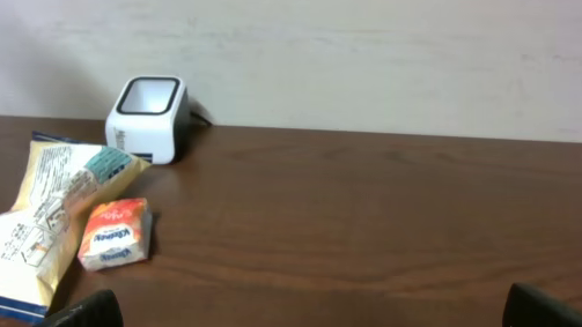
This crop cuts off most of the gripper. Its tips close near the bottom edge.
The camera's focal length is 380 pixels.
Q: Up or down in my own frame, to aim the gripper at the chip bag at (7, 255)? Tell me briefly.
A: Shift down.
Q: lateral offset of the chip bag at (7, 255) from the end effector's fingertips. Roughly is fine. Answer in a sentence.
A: Compared with the fingertips, the chip bag at (7, 255) sits off to the side by 9 inches to the left.
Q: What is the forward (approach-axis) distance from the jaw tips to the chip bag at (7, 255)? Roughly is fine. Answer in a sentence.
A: Along the gripper's pointing direction, the chip bag at (7, 255) lies ahead of the fingertips by 6 inches.
